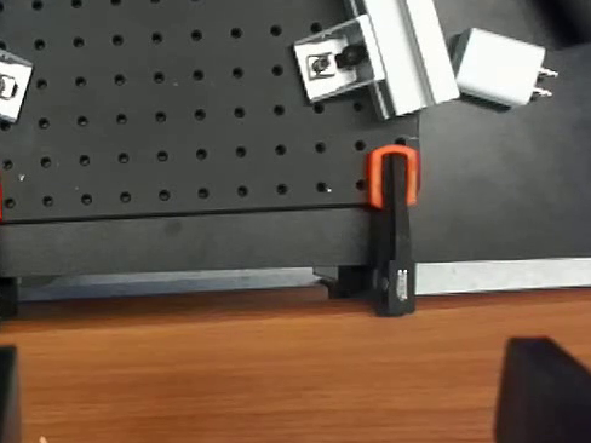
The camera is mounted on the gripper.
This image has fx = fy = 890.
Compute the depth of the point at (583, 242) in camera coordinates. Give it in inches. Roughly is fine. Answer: 25in
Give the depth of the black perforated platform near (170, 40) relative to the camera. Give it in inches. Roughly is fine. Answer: 23in
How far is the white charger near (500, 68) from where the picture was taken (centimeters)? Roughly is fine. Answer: 61cm
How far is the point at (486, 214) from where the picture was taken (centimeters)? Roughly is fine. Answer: 63cm
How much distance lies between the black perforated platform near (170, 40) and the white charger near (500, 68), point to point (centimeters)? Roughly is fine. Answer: 21cm
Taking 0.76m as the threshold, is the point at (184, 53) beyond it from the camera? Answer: no
